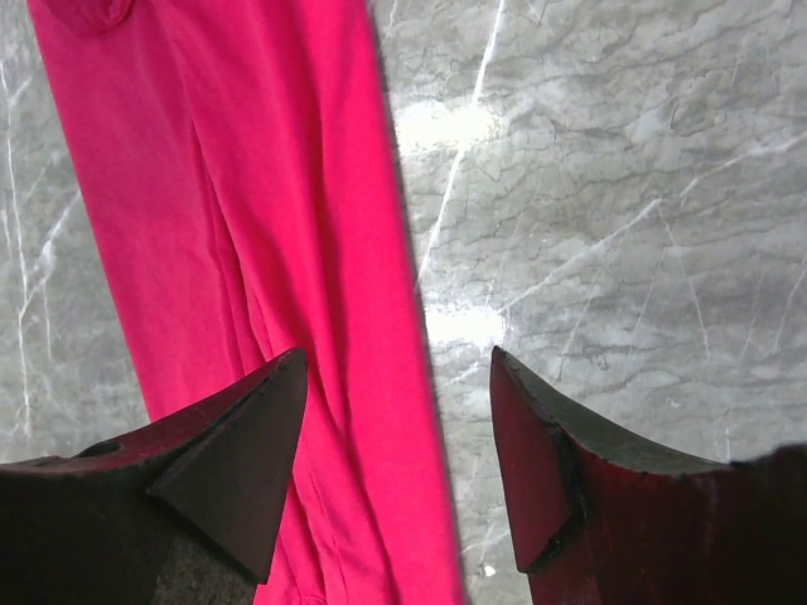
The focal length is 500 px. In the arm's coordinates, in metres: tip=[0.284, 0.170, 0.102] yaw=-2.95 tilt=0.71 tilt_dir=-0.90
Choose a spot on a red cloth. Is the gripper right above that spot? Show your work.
Red cloth: at (225, 120)
Where the gripper would land: (477, 293)
Offset right in the image ≈ -0.124 m
Offset up in the image ≈ 0.080 m
Image right, in the arm's axes = (cos(yaw), sin(yaw)) = (cos(-2.95), sin(-2.95)) = (-0.982, -0.190)
Image up, in the arm's axes = (-sin(yaw), cos(yaw)) = (0.190, -0.982)
Move = offset right × image right + offset up × image up = -0.124 × (-0.982, -0.190) + 0.080 × (0.190, -0.982) = (0.137, -0.055) m
Target = tip + move = (0.284, 0.170) + (0.137, -0.055) = (0.421, 0.115) m
Length of the move = √(0.137² + (-0.055)²) = 0.148 m
Lined up (within 0.02 m)? 0.148 ≥ 0.02, so no
